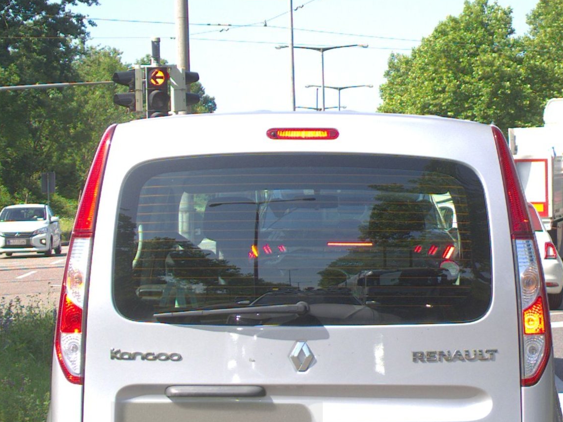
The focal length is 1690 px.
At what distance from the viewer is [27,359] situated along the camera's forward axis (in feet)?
42.8

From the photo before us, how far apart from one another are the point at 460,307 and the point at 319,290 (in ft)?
2.31

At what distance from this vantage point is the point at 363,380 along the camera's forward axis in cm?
533

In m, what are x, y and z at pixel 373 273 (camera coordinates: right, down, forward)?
(0.29, 0.20, 5.29)

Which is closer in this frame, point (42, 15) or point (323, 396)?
point (323, 396)

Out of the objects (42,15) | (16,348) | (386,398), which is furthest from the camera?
(42,15)

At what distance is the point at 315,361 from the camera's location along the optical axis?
17.3 feet

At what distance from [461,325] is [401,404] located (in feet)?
1.05

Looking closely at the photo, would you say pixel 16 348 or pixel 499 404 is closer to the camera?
pixel 499 404

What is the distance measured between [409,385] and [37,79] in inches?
2603

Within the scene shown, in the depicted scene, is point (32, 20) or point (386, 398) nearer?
point (386, 398)

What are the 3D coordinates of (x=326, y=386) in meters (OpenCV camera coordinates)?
(0.14, 0.55, 5.34)

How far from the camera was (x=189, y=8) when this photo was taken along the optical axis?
2391cm

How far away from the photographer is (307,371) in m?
5.17

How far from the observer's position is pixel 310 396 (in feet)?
17.4

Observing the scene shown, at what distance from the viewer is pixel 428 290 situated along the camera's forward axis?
5.99 metres

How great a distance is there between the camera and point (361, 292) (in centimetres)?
539

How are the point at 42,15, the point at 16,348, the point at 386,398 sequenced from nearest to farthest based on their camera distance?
the point at 386,398 → the point at 16,348 → the point at 42,15

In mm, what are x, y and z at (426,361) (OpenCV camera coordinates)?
(457, 473, 5312)

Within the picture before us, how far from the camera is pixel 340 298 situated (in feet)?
17.9

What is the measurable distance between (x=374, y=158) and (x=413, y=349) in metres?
0.62

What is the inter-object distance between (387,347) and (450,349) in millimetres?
202

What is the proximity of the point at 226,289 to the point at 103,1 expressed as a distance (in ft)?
227
